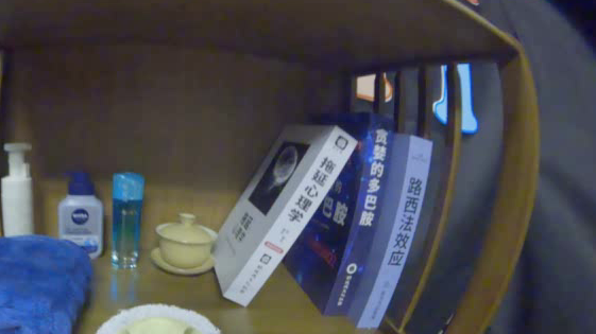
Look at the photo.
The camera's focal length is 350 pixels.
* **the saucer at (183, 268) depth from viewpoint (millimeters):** 398
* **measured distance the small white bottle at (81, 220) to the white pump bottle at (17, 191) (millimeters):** 100
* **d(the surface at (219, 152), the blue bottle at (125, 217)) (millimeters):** 188
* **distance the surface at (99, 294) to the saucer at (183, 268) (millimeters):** 117
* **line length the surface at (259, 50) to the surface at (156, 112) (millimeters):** 189
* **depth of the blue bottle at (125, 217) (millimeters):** 387
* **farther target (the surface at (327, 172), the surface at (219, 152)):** surface at (219, 152)
